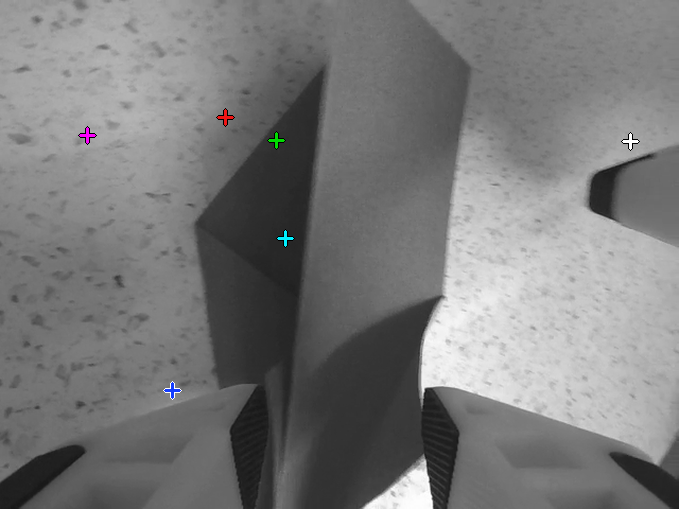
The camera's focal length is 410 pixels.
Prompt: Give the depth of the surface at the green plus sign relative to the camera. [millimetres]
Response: It's about 139 millimeters away.

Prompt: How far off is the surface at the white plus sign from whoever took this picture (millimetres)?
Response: The depth is 288 millimeters.

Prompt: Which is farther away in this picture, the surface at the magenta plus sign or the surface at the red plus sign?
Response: Looks like the surface at the red plus sign.

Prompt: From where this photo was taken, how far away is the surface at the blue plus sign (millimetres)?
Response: It's about 118 millimeters away.

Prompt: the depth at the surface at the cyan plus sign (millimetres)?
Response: About 135 millimeters.

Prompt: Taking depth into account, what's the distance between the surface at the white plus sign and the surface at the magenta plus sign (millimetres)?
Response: Looks like 329 millimeters.

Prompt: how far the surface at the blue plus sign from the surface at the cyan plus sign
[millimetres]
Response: Around 57 millimeters.

